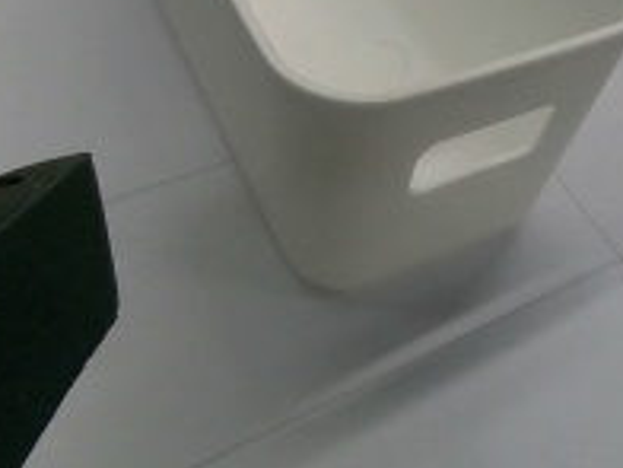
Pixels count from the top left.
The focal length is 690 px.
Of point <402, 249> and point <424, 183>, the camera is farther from point <402, 249>.
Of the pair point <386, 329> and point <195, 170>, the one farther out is point <195, 170>.
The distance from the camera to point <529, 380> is 19.8 cm.
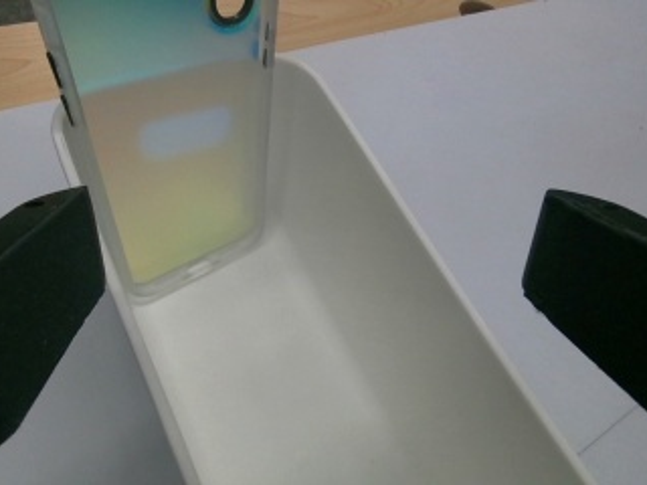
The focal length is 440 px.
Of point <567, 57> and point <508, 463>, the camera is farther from point <567, 57>.
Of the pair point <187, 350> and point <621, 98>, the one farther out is point <621, 98>.
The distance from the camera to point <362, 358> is 20.8 cm.
